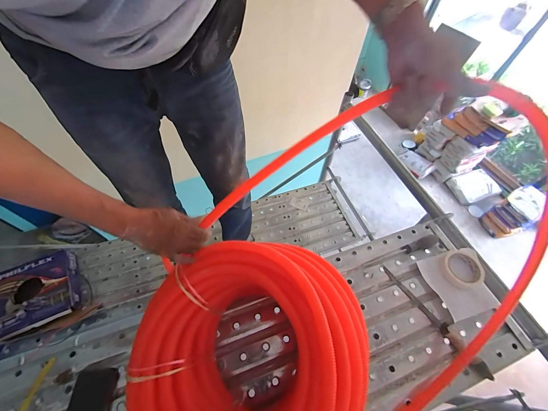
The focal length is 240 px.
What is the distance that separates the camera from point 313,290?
424 millimetres

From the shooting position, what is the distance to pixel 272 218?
1225 mm

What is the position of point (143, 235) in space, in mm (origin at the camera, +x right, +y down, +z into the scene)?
(-239, 56, 446)

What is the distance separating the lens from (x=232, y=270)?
1.540ft

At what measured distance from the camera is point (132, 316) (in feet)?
3.208

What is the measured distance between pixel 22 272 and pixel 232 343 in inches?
38.16

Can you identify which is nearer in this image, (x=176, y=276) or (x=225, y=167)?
(x=176, y=276)

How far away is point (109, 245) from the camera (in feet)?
3.671

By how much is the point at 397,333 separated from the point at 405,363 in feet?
0.198

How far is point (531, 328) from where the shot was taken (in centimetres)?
61.2

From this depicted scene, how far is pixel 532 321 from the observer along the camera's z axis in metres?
0.611

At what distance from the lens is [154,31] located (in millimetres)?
294

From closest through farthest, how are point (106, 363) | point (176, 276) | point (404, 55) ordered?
point (404, 55)
point (176, 276)
point (106, 363)

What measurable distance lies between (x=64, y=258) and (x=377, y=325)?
1.211 meters

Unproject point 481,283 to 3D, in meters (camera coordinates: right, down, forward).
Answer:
(0.570, 0.215, 0.668)

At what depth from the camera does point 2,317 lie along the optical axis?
0.868m

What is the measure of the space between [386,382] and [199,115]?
2.333 ft

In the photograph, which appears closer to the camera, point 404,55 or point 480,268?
point 404,55

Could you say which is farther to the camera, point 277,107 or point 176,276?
point 277,107

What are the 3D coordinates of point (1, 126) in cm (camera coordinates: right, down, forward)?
(-34.7, -10.0, 31.0)

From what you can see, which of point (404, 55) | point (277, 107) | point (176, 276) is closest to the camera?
point (404, 55)

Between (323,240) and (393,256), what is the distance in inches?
19.74

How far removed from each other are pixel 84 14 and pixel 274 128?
1.242 m
